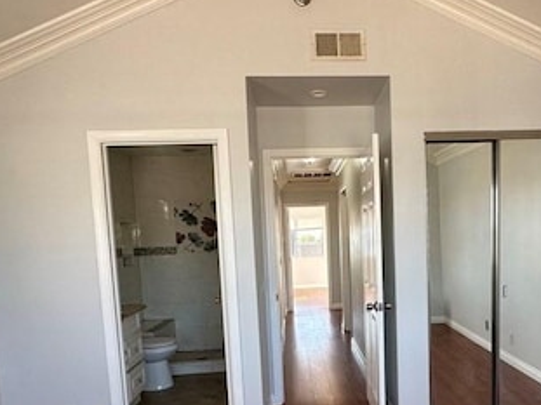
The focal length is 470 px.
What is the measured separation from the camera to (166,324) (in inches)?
196

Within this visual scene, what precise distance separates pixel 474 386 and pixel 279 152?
2.38 metres

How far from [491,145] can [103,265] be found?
2.65 m

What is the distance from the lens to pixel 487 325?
323 centimetres

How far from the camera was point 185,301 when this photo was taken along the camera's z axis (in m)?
5.20

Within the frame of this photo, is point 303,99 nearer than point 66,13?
No

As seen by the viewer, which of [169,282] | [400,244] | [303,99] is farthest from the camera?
[169,282]

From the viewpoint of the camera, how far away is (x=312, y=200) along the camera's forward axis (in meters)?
9.33

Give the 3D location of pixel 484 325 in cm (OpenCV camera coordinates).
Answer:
(163, 94, 328)

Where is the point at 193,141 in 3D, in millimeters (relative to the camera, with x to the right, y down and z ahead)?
(-443, -345, 3130)

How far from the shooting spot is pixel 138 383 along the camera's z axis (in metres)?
4.05

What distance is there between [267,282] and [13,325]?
5.40ft

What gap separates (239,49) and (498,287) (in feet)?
7.71

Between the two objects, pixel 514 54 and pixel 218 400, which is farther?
pixel 218 400

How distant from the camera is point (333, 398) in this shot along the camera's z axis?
3753 mm

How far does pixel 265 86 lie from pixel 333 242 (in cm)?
599

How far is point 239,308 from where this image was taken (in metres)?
3.05

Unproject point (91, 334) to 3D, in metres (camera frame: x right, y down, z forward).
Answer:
(-1.10, 0.85, 3.06)

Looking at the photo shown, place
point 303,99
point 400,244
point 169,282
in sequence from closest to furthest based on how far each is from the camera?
point 400,244 → point 303,99 → point 169,282

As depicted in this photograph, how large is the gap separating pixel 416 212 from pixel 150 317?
331 cm

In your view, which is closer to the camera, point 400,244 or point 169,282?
point 400,244

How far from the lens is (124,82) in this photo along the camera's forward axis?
3.18 meters

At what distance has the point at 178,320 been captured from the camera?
5.17m
